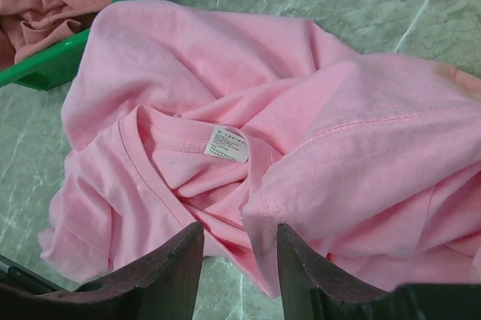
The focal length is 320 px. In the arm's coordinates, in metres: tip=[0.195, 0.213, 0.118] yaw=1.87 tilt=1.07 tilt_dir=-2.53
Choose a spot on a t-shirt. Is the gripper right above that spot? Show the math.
T-shirt: pixel (187, 97)
Where the gripper would land: (247, 230)
Offset right in the image ≈ -0.082 m
Offset up in the image ≈ 0.103 m
Image right, in the arm's axes = (cos(yaw), sin(yaw)) = (cos(1.87), sin(1.87)) = (-0.295, 0.956)
Image up, in the arm's axes = (-sin(yaw), cos(yaw)) = (-0.956, -0.295)
Move = offset right × image right + offset up × image up = -0.082 × (-0.295, 0.956) + 0.103 × (-0.956, -0.295) = (-0.074, -0.109) m
New position = tip + move = (0.195, 0.213) + (-0.074, -0.109) = (0.121, 0.104) m
Distance to move = √((-0.074)² + (-0.109)²) = 0.132 m
Lined up (within 0.02 m)? 0.132 ≥ 0.02, so no
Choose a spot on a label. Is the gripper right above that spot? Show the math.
Label: pixel (227, 143)
Where the gripper would land: (247, 230)
Offset right in the image ≈ -0.044 m
Offset up in the image ≈ 0.061 m
Image right, in the arm's axes = (cos(yaw), sin(yaw)) = (cos(1.87), sin(1.87)) = (-0.295, 0.956)
Image up, in the arm's axes = (-sin(yaw), cos(yaw)) = (-0.956, -0.295)
Move = offset right × image right + offset up × image up = -0.044 × (-0.295, 0.956) + 0.061 × (-0.956, -0.295) = (-0.045, -0.060) m
New position = tip + move = (0.195, 0.213) + (-0.045, -0.060) = (0.150, 0.153) m
Distance to move = √((-0.045)² + (-0.060)²) = 0.075 m
Lined up (within 0.02 m)? 0.075 ≥ 0.02, so no
